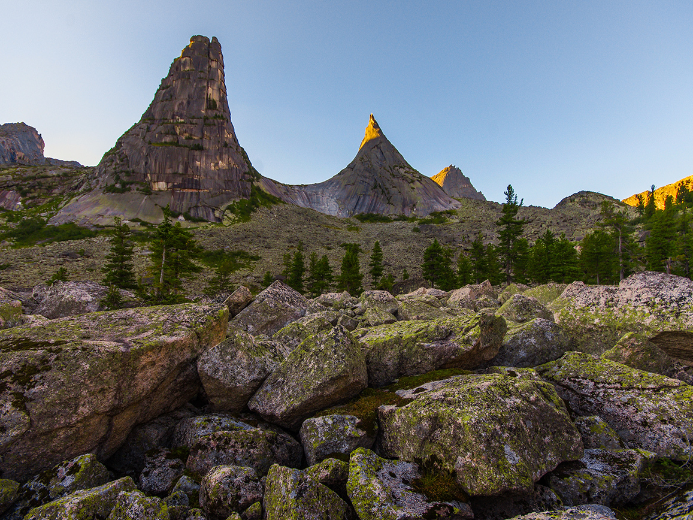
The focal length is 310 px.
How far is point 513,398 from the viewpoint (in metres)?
6.03

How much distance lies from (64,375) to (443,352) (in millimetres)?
8602

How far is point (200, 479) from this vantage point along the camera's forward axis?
6105 millimetres

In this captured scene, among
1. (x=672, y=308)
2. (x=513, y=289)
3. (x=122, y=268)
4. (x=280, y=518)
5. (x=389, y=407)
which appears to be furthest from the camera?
(x=122, y=268)

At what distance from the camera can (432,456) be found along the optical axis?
5.61 meters

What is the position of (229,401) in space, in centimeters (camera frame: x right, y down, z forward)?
(-297, 358, 784)

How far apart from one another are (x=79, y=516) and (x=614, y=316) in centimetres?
1521

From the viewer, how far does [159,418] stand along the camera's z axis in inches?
305

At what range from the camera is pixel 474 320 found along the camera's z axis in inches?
358

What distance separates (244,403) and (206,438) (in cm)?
144

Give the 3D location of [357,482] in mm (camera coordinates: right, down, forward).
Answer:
(171, 3533, 4985)

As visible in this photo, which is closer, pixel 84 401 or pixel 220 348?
pixel 84 401

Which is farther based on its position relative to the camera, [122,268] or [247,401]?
[122,268]

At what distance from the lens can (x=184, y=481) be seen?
19.5ft

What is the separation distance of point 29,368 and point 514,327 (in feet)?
45.7

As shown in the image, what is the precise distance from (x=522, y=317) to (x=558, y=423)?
8669 millimetres

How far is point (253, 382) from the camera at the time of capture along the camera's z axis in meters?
7.94

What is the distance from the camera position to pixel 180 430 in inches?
291

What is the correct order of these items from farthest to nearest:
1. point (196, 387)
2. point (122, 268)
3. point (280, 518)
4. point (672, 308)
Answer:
point (122, 268), point (672, 308), point (196, 387), point (280, 518)

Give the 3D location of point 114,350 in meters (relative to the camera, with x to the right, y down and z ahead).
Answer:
(-4.94, 1.93, 6.54)

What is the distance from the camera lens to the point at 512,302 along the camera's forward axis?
14.7 metres

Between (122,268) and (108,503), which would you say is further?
(122,268)

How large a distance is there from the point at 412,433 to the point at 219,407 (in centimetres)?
485
